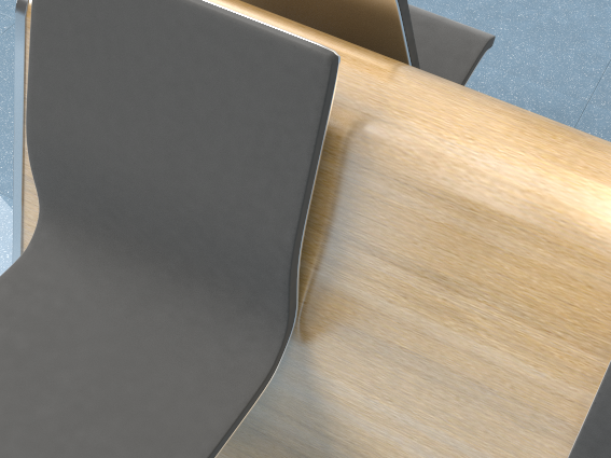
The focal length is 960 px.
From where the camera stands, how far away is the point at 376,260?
4.70 ft

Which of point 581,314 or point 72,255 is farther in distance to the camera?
point 72,255

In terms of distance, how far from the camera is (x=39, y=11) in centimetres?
145

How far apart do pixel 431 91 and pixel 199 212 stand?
0.39 metres

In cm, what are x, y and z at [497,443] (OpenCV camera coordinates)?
(30, 33, 148)

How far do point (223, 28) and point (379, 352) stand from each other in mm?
560

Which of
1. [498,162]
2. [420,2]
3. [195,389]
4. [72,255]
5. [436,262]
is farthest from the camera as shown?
[420,2]

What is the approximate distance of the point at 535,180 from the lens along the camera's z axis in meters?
1.27

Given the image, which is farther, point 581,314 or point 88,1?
point 88,1

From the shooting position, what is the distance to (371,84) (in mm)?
1370

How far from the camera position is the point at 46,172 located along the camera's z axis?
1.60 meters

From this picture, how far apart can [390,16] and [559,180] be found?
0.37 meters

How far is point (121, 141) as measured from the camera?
1.48 metres

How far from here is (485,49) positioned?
2.00 metres

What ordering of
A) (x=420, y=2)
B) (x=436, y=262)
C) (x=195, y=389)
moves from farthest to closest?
1. (x=420, y=2)
2. (x=195, y=389)
3. (x=436, y=262)

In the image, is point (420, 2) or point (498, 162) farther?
point (420, 2)

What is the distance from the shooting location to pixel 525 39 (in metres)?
2.62

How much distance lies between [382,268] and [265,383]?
0.28m

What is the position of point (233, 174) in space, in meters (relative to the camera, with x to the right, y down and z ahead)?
(-0.10, -0.08, 1.40)

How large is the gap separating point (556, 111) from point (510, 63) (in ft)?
0.69

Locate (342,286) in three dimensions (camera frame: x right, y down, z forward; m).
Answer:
(0.06, 0.09, 1.49)

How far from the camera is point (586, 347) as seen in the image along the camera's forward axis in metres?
1.32

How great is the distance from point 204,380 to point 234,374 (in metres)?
0.05
